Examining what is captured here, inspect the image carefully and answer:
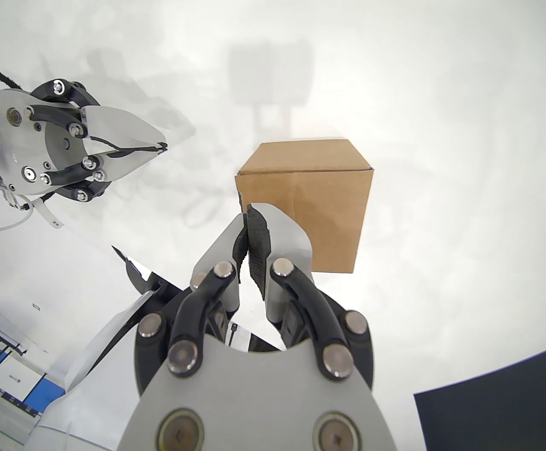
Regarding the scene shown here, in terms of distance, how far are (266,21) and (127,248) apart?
1.110 ft

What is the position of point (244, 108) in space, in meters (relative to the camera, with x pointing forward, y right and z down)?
(0.183, -0.021, -0.094)

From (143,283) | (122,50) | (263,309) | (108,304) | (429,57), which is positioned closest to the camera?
(429,57)

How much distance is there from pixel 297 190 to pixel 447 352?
0.396 meters

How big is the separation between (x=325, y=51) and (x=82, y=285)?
2303mm

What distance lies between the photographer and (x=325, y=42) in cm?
14.8

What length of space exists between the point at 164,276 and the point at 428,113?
0.391 meters

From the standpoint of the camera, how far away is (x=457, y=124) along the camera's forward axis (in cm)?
15.6

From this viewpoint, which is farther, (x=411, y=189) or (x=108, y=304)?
(x=108, y=304)

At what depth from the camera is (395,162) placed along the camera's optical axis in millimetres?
182

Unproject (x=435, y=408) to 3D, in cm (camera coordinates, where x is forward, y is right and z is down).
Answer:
(67.8, 64.6, 75.7)

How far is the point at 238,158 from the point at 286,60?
0.093 m

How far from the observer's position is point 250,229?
0.107 metres

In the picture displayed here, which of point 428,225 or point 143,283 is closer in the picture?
point 428,225

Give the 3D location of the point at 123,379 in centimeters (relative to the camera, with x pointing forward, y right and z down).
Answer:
(29.6, -22.8, 26.4)

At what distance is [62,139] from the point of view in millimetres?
138

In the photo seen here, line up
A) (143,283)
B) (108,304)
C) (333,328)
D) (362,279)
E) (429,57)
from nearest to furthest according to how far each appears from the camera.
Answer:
(333,328), (429,57), (362,279), (143,283), (108,304)

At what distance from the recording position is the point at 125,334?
36.4 cm

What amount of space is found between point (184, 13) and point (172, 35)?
0.020m

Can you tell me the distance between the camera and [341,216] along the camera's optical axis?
0.147m

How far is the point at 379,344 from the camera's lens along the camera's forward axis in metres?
0.318

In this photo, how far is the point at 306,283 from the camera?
73mm

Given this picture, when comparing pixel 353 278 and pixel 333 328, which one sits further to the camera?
pixel 353 278
